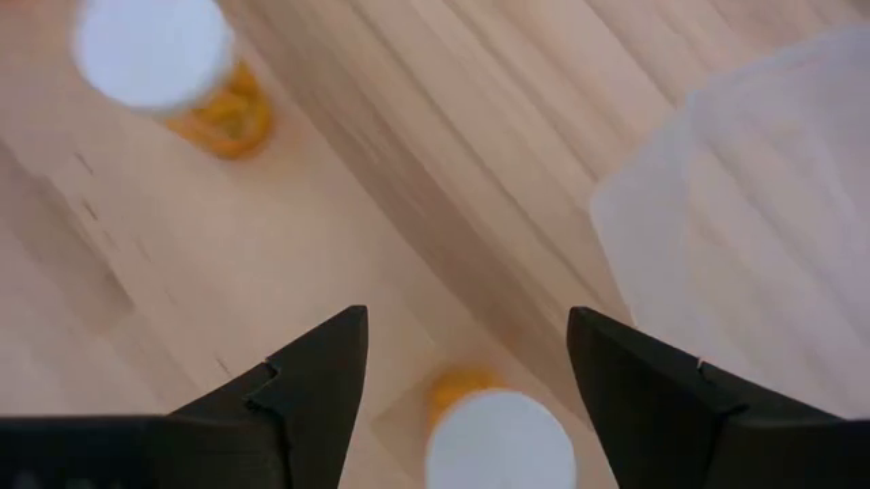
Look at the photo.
<question>If I want the fingers aimed exactly at the white cap at 152,45, how do I shift them without going forward? (Unit: cm) No need to be exact. Don't use digits.</question>
<answer>Ten centimetres to the left / seven centimetres up</answer>
<question>How much farther forward along the approach axis is the white cap at 152,45 than the fingertips? (Unit: cm) No need to be exact. Don't use digits.</question>
<answer>Five centimetres</answer>
